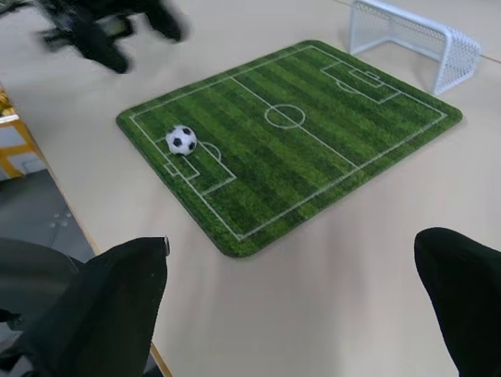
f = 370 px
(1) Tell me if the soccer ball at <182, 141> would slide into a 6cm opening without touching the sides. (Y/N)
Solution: Y.
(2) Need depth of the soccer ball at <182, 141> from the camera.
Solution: Looks like 0.276m.
